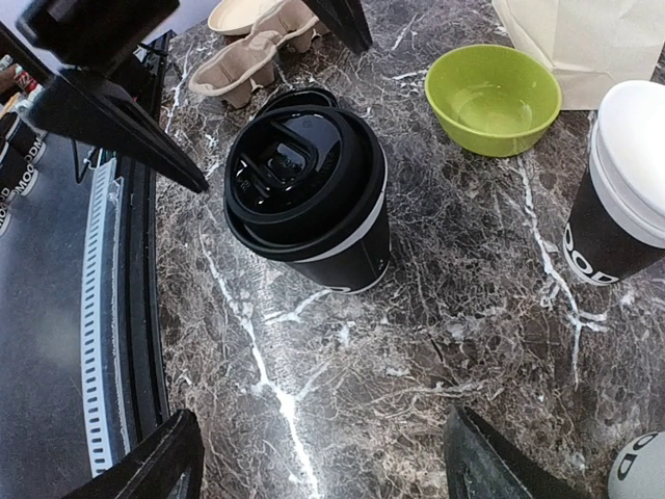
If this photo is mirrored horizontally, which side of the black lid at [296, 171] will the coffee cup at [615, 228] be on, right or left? left
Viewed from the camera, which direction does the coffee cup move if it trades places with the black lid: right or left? left
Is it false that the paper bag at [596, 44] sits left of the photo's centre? yes
